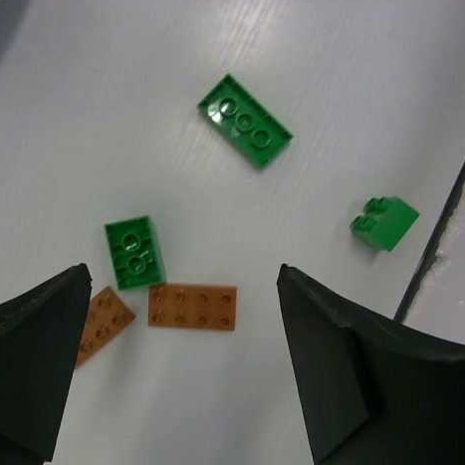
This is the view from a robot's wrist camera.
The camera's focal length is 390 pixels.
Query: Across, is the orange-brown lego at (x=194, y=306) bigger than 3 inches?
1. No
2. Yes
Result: 1
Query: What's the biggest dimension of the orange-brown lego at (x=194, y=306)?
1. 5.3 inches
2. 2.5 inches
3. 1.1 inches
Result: 2
